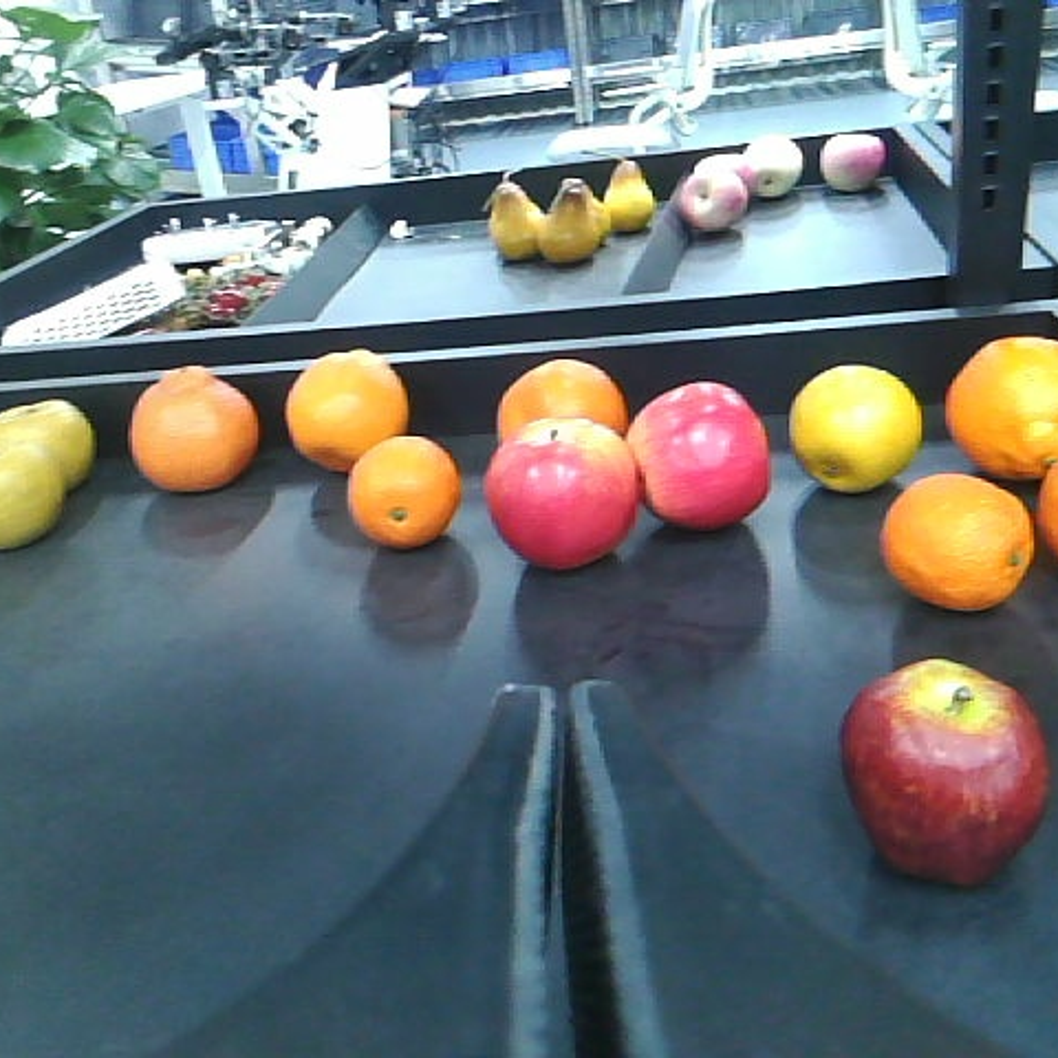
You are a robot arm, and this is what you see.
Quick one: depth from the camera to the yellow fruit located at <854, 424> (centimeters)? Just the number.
69.7
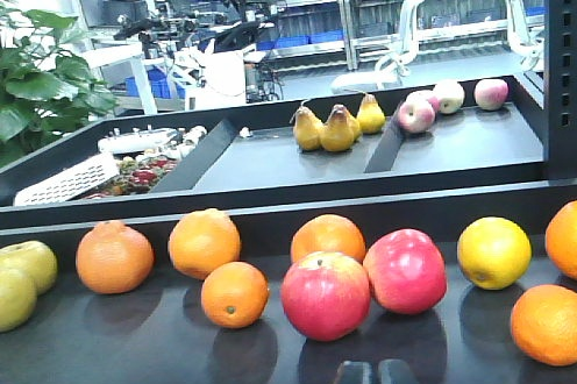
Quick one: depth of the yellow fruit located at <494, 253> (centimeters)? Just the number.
63.8
